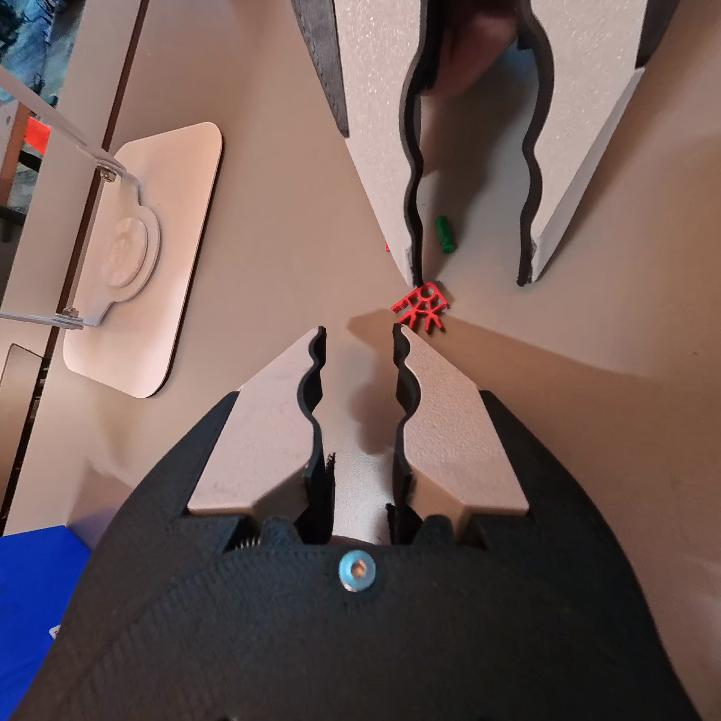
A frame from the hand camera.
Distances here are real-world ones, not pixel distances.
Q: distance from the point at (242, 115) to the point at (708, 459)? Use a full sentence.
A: distance from the point at (242, 115) to the point at (708, 459) is roughly 32.9 centimetres
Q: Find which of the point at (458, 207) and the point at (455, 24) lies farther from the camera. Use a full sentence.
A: From the camera's viewpoint, the farther of the point at (458, 207) and the point at (455, 24) is the point at (458, 207).
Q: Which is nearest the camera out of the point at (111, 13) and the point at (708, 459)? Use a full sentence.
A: Measured from the camera, the closer of the point at (111, 13) and the point at (708, 459) is the point at (708, 459).
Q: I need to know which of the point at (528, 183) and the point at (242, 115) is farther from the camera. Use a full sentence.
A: Of the two, the point at (528, 183) and the point at (242, 115), the farther is the point at (242, 115).
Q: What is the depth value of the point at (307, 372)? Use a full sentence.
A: The point at (307, 372) sits 10.1 centimetres from the camera.
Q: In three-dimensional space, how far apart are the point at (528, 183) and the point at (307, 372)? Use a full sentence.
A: From the point at (528, 183) to the point at (307, 372) it is 13.1 centimetres.
